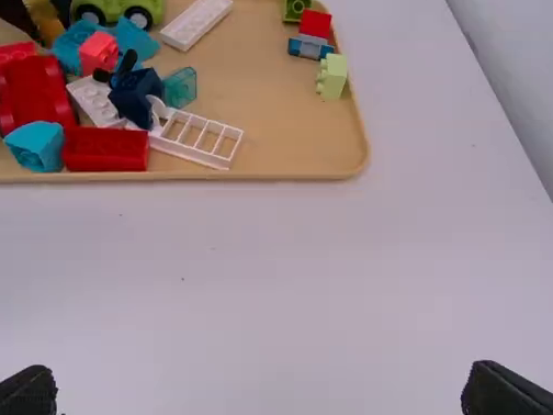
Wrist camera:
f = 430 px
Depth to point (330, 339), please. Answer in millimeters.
About 309 mm.

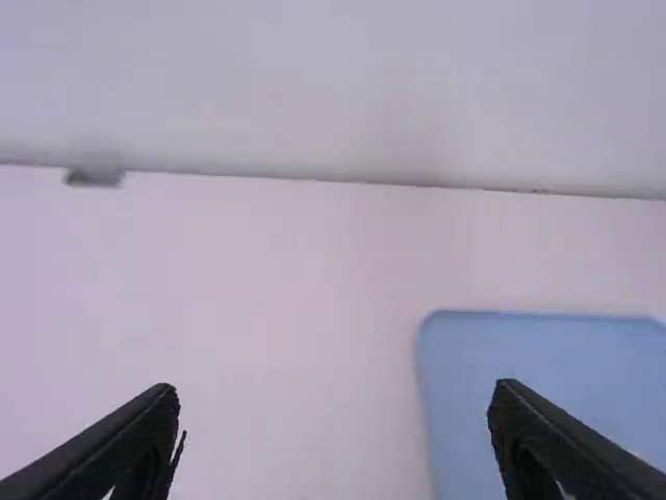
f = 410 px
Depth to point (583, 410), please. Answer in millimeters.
About 364 mm.

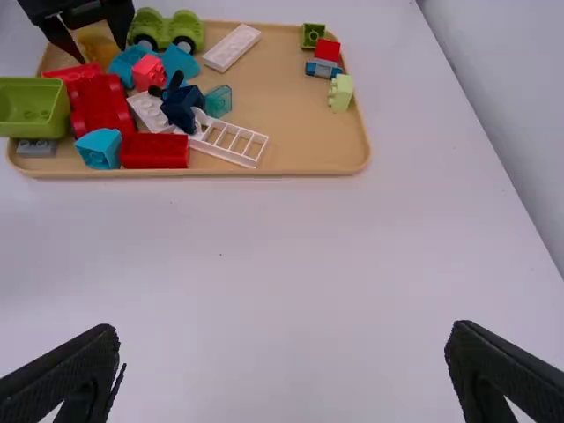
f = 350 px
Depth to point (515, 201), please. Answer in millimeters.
About 403 mm.

